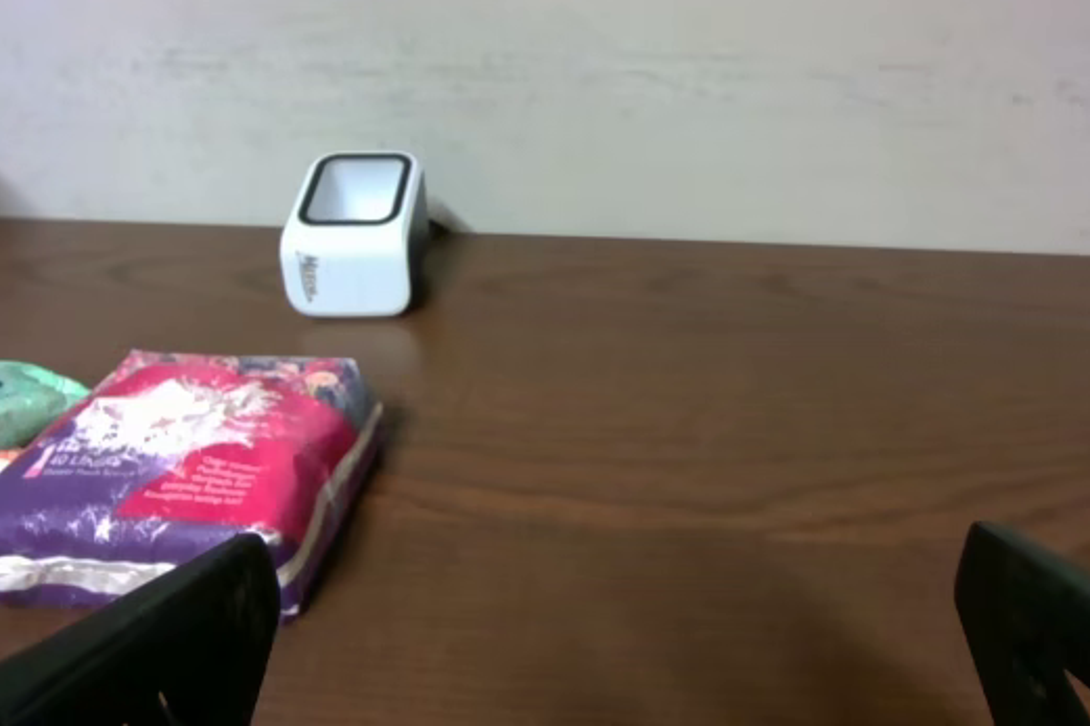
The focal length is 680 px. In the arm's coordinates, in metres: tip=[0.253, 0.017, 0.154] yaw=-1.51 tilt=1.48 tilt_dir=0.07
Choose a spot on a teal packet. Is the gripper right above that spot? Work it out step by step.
Teal packet: at (5, 398)
Spot straight below the gripper: below the image
Error right in the image ≈ -0.307 m
Error up in the image ≈ 0.213 m
Image right, in the arm's axes = (cos(yaw), sin(yaw)) = (cos(-1.51), sin(-1.51)) = (0.061, -0.998)
Image up, in the arm's axes = (-sin(yaw), cos(yaw)) = (0.998, 0.061)
Move = error right * image right + error up * image up = -0.307 * (0.061, -0.998) + 0.213 * (0.998, 0.061) = (0.194, 0.319) m
Goal = tip + move = (0.253, 0.017) + (0.194, 0.319) = (0.447, 0.336) m
Length of the move = sqrt(0.194^2 + 0.319^2) = 0.373 m
Lined up (within 0.02 m)? 0.373 >= 0.02, so no
